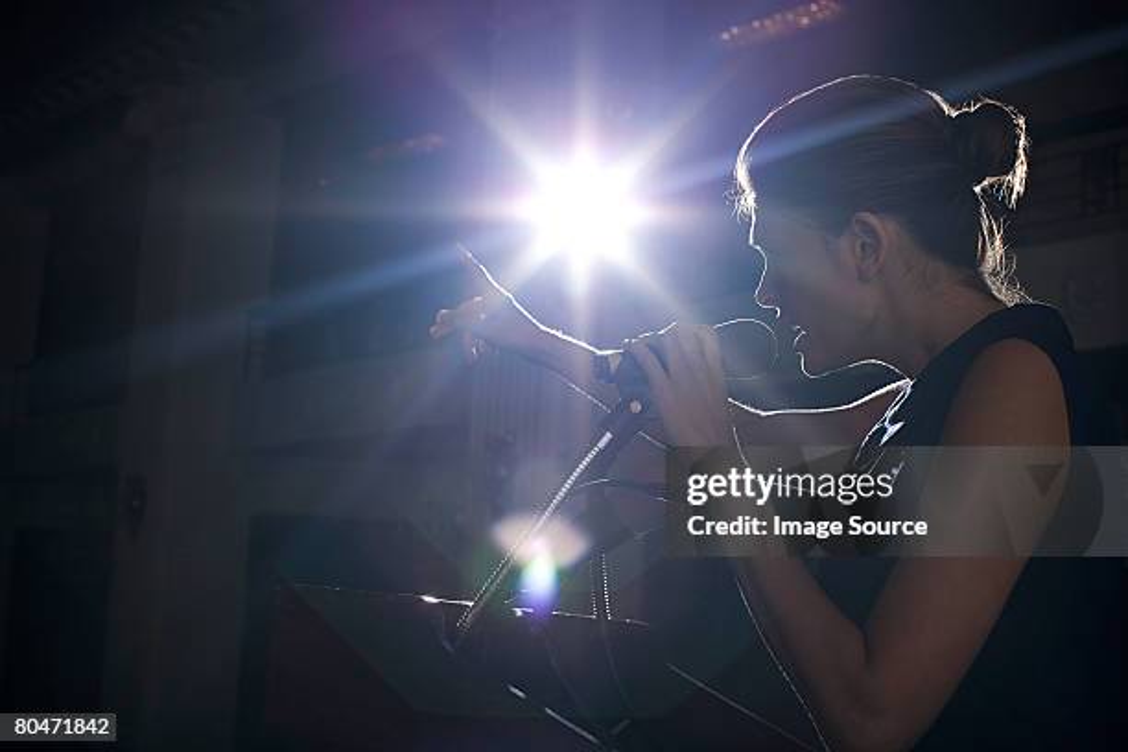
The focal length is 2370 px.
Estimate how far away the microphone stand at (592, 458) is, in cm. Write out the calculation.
Edges: (644, 397), (450, 648)
Physical span parallel to the image plane ≈ 20.9 cm
Span in pixels = √((644 - 450)² + (648 - 397)²) = 317 px
Depth = focal length × physical span / span in pixels = 2370 × 20.9 / 317 = 156.3 cm
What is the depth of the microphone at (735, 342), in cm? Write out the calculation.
Edges: (595, 372), (777, 346)
Physical span parallel to the image plane ≈ 13.5 cm
Span in pixels = √((777 - 595)² + (372 - 346)²) = 184 px
Depth = focal length × physical span / span in pixels = 2370 × 13.5 / 184 = 173.9 cm
